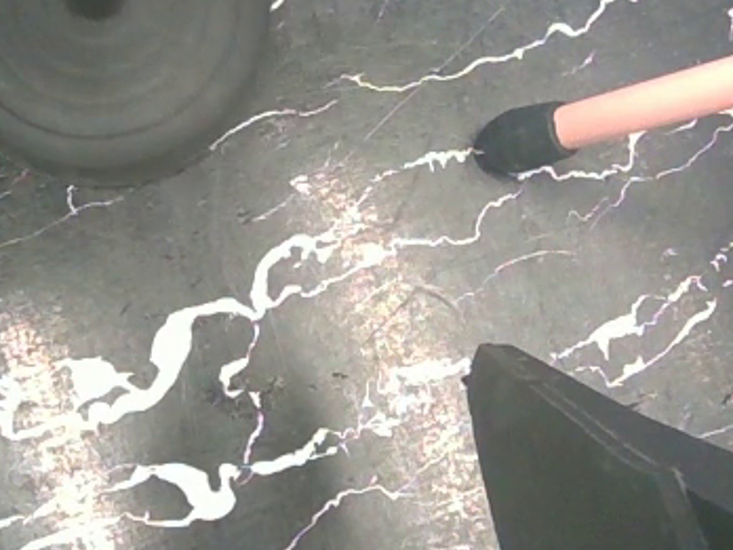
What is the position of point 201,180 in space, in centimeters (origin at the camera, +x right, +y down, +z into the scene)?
(-5.4, -3.1, 29.2)

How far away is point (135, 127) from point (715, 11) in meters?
0.195

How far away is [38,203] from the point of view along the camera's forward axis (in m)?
0.285

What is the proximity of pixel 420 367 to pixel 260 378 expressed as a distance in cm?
5.0

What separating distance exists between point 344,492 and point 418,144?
0.113 metres

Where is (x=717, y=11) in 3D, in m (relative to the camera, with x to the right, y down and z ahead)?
(0.114, -0.087, 0.318)

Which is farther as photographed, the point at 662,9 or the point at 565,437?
the point at 662,9

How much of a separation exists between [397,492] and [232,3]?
0.534 ft

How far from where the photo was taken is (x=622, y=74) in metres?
0.312

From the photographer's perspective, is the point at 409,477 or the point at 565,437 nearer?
the point at 565,437

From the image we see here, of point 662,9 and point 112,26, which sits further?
point 662,9

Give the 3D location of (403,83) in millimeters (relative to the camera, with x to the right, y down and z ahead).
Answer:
(11, -63, 303)

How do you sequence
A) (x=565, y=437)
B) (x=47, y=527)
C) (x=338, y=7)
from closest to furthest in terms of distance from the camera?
(x=565, y=437) < (x=47, y=527) < (x=338, y=7)

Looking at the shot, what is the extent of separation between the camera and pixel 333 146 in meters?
0.298

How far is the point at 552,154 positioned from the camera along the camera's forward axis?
11.11 inches

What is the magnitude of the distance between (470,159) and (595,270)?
0.053m

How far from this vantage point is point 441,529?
11.39 inches

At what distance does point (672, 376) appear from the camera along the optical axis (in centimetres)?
30.3

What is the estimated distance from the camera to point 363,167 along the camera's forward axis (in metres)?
0.299

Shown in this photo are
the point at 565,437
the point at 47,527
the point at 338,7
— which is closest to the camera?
the point at 565,437

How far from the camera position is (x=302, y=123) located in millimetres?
298

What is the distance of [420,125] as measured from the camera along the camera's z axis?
302mm

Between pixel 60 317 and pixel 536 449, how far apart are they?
0.199m
